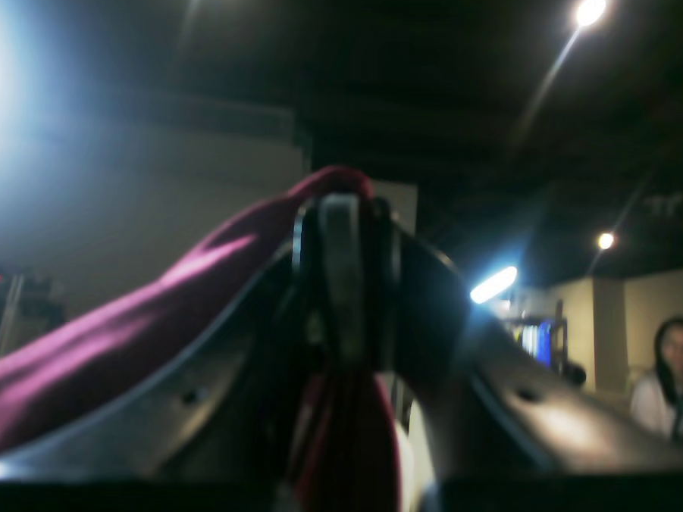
> Could you estimate how far pixel (x=635, y=138) is from the camera?
Estimated at 2.29 m.
> From pixel (x=464, y=156), how far is pixel (x=621, y=177)?
Roughly 1.04 m in a straight line.
> Say the depth of pixel (x=464, y=156).
2.61 m from the camera.
> dist pixel (x=43, y=54) to pixel (x=635, y=138)?
My estimate is 3.28 m.
> If you measured from the camera, would pixel (x=584, y=210) or pixel (x=61, y=88) be closer?
Pixel (x=61, y=88) is closer to the camera.
> Give me the depth of pixel (x=621, y=177).
It's 2.60 m away.
> camera to pixel (x=43, y=54) distance pls
Somewhere near 2.26 m.
> Along the viewing direction, how far away is pixel (x=308, y=78)?
Maybe 2.23 m.
